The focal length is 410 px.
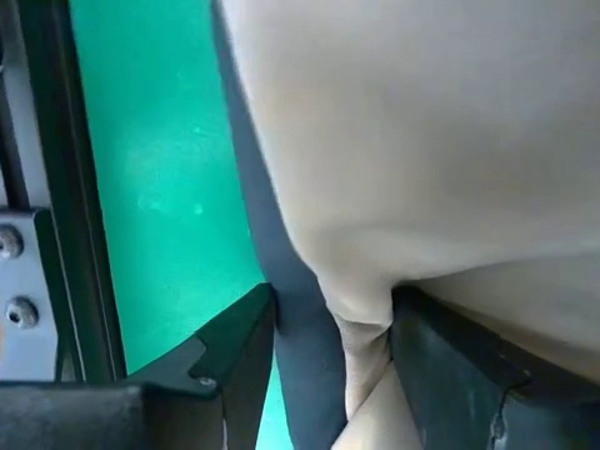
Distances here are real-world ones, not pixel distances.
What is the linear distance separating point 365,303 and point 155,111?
0.250 feet

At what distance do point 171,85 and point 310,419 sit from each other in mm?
105

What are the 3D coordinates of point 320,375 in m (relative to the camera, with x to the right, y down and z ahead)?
(0.006, 0.044, 0.117)

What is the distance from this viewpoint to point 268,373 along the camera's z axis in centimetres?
9.1

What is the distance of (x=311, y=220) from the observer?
10.0 centimetres

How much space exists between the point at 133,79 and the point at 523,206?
103 millimetres

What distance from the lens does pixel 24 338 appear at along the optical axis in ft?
0.358

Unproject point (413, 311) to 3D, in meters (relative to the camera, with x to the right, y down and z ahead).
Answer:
(0.024, 0.019, 0.087)

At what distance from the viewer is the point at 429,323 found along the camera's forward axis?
0.080 meters

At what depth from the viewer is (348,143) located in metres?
0.095

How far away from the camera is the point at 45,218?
0.104 meters

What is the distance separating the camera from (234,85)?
0.319 ft

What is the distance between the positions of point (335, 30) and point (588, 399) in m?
0.078

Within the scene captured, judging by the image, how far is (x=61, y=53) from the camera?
0.103 m

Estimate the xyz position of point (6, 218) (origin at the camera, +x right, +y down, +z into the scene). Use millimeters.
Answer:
(-77, -2, 102)

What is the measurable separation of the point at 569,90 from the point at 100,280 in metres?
0.132

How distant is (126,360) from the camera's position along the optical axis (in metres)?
0.137

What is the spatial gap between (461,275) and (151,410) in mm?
84
